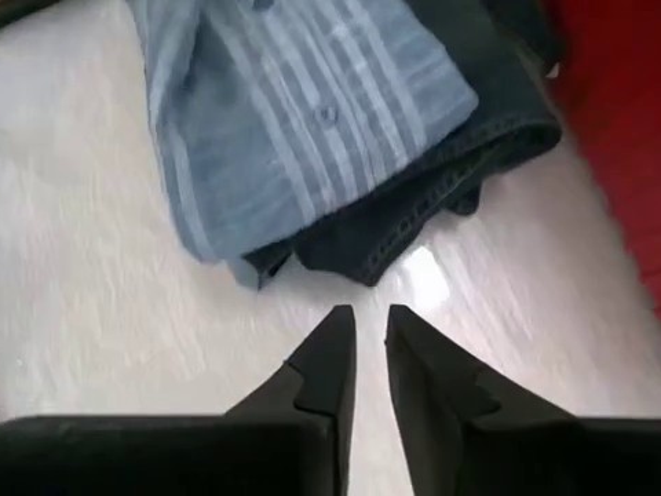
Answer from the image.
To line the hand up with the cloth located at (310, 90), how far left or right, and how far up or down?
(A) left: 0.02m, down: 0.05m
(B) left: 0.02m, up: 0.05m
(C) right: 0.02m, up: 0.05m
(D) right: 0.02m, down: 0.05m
B
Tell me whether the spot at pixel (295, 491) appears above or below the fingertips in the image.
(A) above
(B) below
B
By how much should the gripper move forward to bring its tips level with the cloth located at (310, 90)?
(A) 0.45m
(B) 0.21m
B
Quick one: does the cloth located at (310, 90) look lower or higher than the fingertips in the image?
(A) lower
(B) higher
B
